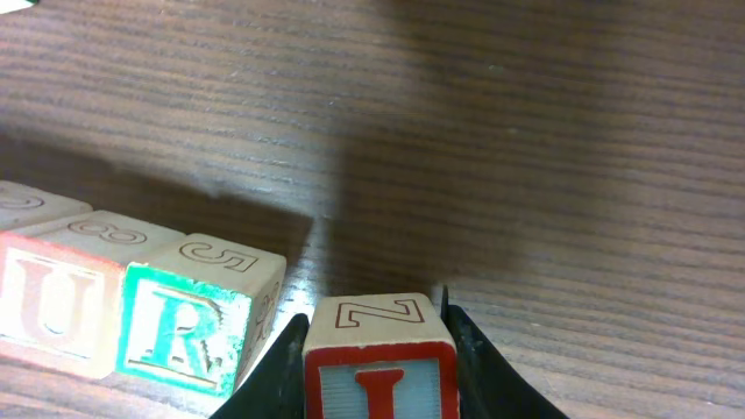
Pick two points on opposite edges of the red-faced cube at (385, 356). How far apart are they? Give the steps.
Actual size: about 2.9 cm
Edges: (304, 356), (455, 356)
Size in the image = 455 - 304 = 151 px
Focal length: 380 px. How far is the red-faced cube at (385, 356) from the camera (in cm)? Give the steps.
Depth = focal length * actual size / size in the image = 380 * 2.9 / 151 = 7.3 cm
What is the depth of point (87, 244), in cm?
8.9
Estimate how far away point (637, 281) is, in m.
0.110
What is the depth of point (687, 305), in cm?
11.1
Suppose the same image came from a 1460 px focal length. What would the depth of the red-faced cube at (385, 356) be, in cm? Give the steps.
Depth = focal length * actual size / size in the image = 1460 * 2.9 / 151 = 28.0 cm
